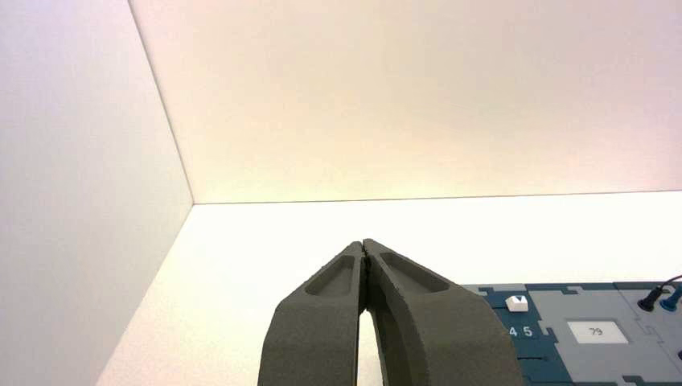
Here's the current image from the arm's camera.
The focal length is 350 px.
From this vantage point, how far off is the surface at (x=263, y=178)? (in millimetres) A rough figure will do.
About 661 millimetres.
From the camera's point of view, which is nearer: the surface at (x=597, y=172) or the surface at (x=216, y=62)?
The surface at (x=216, y=62).
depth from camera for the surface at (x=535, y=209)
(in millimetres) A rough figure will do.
About 628 millimetres.
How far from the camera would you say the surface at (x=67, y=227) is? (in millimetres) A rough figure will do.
About 382 millimetres.
